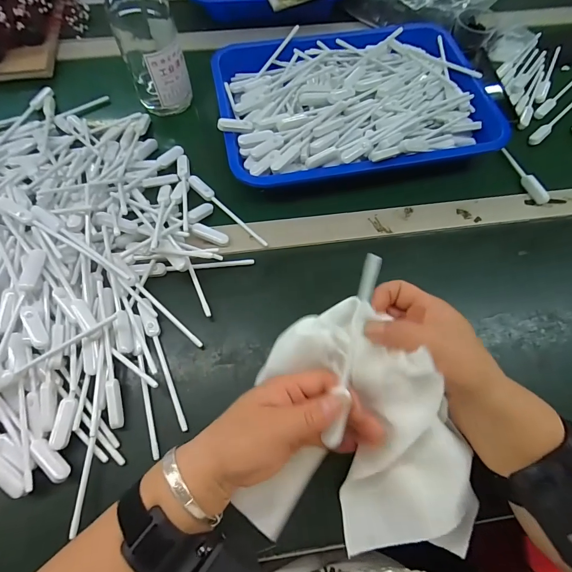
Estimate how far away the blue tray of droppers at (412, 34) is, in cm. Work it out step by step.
Edge pixels: (224, 150), (500, 108)
True span ~ 38.8 cm
Span in pixels = sqrt((500 - 224)**2 + (150 - 108)**2) = 279 px
Focal length ~ 350 px
Distance from the camera = focal length * true span / span in pixels = 350 * 38.8 / 279 = 48.7 cm
